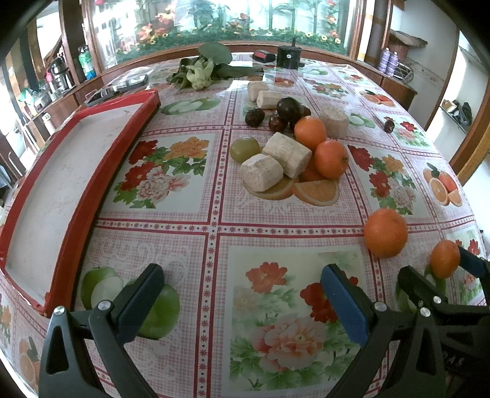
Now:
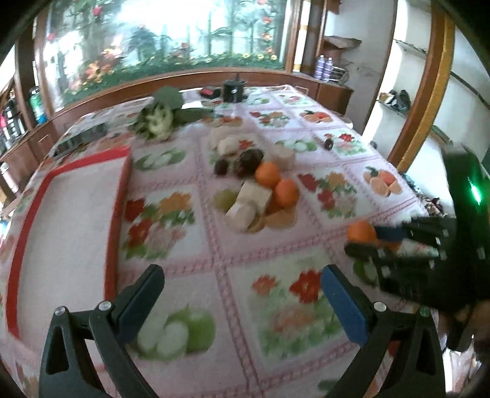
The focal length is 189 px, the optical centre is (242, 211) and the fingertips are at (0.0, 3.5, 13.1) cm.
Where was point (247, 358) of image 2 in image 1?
[206, 371]
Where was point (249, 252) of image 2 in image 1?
[260, 224]
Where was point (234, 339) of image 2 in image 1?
[198, 339]
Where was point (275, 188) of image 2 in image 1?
[317, 148]
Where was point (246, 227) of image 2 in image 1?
[264, 188]
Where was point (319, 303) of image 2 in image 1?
[336, 327]
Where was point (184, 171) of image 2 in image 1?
[211, 119]
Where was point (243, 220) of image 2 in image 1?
[262, 176]
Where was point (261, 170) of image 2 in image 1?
[302, 124]
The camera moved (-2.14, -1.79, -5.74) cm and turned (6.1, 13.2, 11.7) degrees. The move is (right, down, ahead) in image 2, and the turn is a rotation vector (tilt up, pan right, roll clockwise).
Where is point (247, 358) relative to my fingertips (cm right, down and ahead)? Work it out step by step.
Match in image 1: (206, 371)
Lens distortion: noticeable, but triangulation still works here
Without the rotation = (206, 371) rotated by (-6.1, -13.2, -11.7) degrees = (194, 430)
Parallax in y = 430 − 358 = 72 px
Pixels from centre = 430 − 211 = 219 px
Depth = (focal length × move down − pixels from centre × move ahead) ÷ parallax = (189 × (-1.79) − 219 × (-5.74)) ÷ 72 = (-338.31 − (-1257.06)) ÷ 72 = 918.75 ÷ 72 = 12.8 cm
Right of the camera ≈ 0.5 cm
Down from the camera ≈ 12.9 cm
From the fingertips = (right, down, depth) − fingertips = (0.5, 12.9, 12.8) − (0.0, 3.5, 13.1) = (0.5, 9.4, -0.3) cm
Between the fingers? no
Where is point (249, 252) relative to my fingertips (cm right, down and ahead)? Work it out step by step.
Match in image 1: (260, 224)
Lens distortion: small
Without the rotation = (260, 224) rotated by (-6.1, -13.2, -11.7) degrees = (221, 245)
Parallax in x = 221 − 249 = -28 px
Pixels from centre = 221 − 242 = -21 px
Depth = (focal length × move right − pixels from centre × move ahead) ÷ parallax = (189 × (-2.14) − (-21) × (-5.74)) ÷ (-28) = (-404.46 − 120.54) ÷ (-28) = -525 ÷ (-28) = 18.8 cm
Right of the camera = (x − centre x) × depth ÷ focal length = (249 − 242) × 18.8 ÷ 189 = 0.7 cm
Down from the camera = (y − centre y) × depth ÷ focal length = (252 − 211) × 18.8 ÷ 189 = 4.1 cm
From the fingertips = (right, down, depth) − fingertips = (0.7, 4.1, 18.8) − (0.0, 3.5, 13.1) = (0.7, 0.6, 5.7) cm
Between the fingers? no
